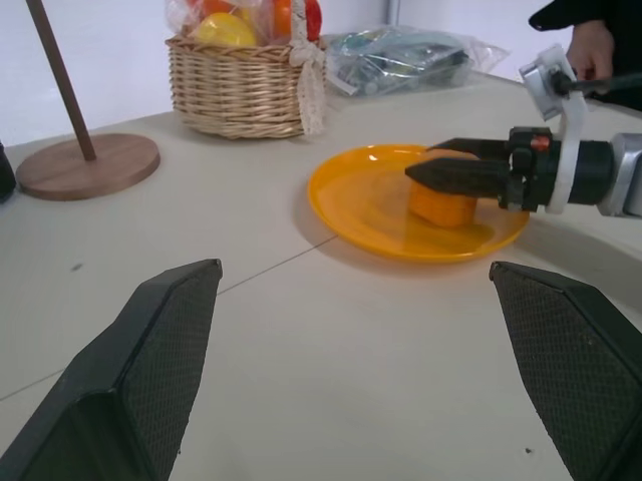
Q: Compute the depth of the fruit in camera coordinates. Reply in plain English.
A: In this image, the depth of the fruit is roughly 31 cm.
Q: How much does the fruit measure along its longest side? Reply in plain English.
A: At its longest, the fruit measures roughly 5 cm.
